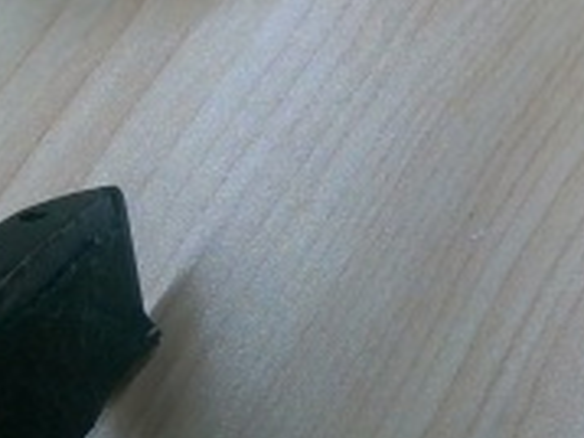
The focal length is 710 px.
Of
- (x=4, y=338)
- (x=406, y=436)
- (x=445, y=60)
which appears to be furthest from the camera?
(x=445, y=60)

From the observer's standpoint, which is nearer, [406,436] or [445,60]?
[406,436]

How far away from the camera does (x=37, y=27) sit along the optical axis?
4.95 inches

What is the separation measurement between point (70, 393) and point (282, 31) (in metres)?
0.07

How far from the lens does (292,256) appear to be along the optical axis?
101 millimetres

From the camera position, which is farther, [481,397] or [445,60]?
[445,60]

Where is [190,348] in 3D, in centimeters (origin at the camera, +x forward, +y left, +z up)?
(9.8, 1.3, -1.7)

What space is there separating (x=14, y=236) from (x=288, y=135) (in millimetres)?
44

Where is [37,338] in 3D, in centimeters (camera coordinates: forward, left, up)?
(7.2, 2.3, -1.1)

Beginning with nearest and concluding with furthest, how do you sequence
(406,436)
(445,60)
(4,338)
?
(4,338) → (406,436) → (445,60)

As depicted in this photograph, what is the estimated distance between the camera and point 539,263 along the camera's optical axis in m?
0.09

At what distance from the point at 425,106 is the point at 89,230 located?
2.07 inches

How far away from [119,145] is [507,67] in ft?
0.20

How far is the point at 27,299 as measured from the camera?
0.232 ft

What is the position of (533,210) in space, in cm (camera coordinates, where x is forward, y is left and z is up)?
(9.7, -3.5, 0.1)

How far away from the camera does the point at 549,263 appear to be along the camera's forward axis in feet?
0.31

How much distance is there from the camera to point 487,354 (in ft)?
0.29

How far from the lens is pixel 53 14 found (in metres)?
0.13

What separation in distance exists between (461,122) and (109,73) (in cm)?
5.6

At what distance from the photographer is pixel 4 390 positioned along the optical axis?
0.221 ft

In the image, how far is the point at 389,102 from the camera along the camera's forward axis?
0.11 meters

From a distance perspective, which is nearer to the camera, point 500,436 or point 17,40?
point 500,436

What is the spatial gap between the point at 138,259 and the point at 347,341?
0.106 ft
